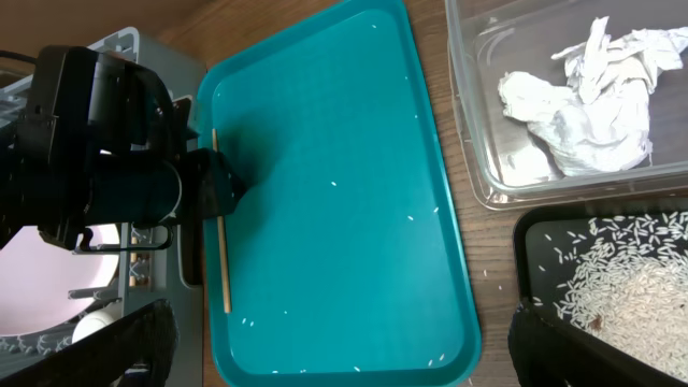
**Identify the one closer to the camera: the spot at pixel (572, 251) or the spot at pixel (251, 176). Answer in a sentence.**
It looks like the spot at pixel (572, 251) is nearer.

**Identify the one closer to the camera: the spot at pixel (270, 212) or the spot at pixel (657, 37). Answer in a sentence.**
It looks like the spot at pixel (657, 37) is nearer.

**Identify the one closer to the camera: the spot at pixel (262, 94) or the spot at pixel (170, 132). Answer in a sentence.**
It looks like the spot at pixel (170, 132) is nearer.

**What's the range from the camera to the spot at pixel (574, 194)? Measure in inches. Answer in a sentence.**
It's about 11.3 inches away.

**Compute the norm of the vector from the spot at pixel (270, 212) to the spot at pixel (262, 94). Measure in inches. Tell me briefly.**
Roughly 6.1 inches in a straight line.

